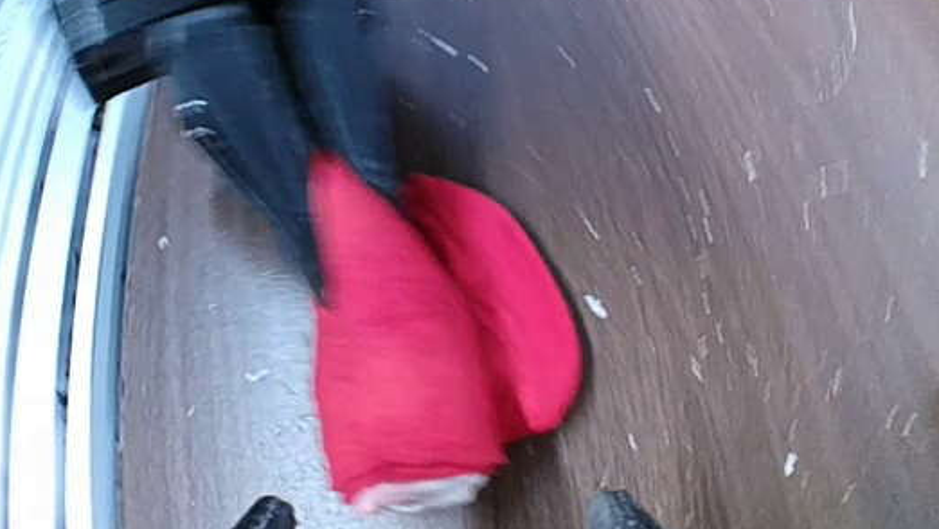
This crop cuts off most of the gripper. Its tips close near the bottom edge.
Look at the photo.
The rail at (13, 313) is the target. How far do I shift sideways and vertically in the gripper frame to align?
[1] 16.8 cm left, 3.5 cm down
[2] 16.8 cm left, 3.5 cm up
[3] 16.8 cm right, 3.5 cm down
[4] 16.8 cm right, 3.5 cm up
1
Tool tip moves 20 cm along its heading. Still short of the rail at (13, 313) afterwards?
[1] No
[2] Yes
1
